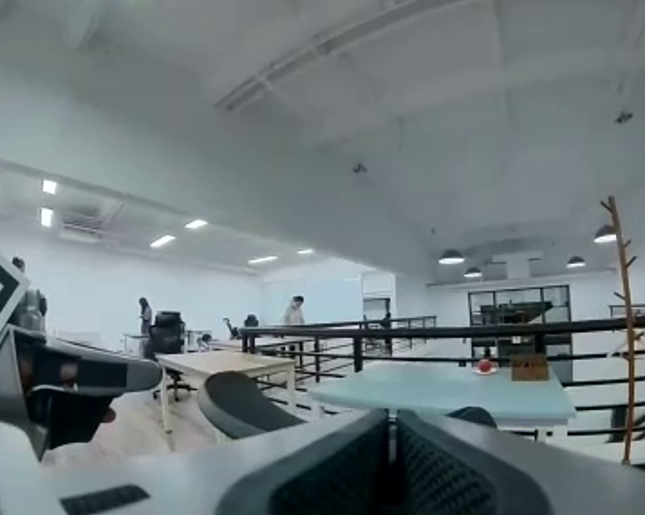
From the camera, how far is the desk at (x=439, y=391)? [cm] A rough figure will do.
Somewhere near 116 cm.
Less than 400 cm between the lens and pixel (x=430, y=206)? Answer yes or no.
no
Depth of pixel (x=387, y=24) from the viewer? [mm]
Approximately 1917 mm.
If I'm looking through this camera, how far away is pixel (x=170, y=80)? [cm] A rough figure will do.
265 cm or so.
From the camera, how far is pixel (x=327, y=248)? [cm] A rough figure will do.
Roughly 450 cm from the viewpoint.
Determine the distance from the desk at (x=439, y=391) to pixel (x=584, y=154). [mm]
Straight line: 4837 mm.
